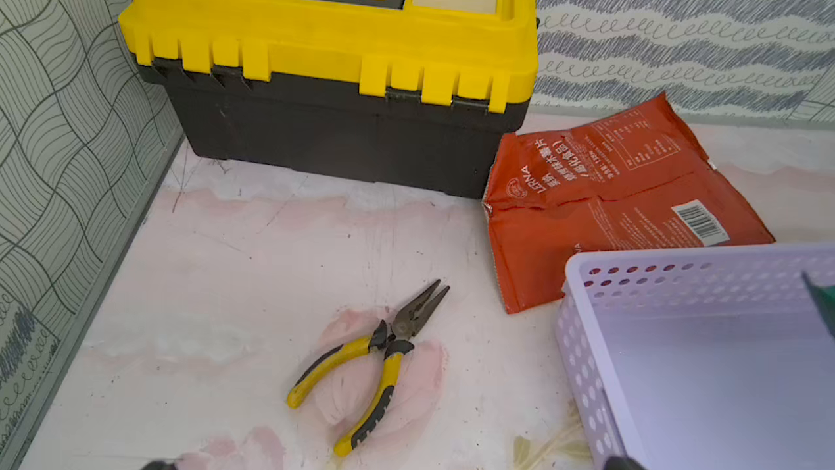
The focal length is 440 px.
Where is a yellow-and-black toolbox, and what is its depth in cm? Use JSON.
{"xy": [339, 53], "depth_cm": 35.5}
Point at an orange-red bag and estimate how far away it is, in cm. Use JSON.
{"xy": [606, 185], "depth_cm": 46.6}
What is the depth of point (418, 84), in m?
0.354
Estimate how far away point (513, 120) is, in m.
0.365
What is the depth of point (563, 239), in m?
0.404
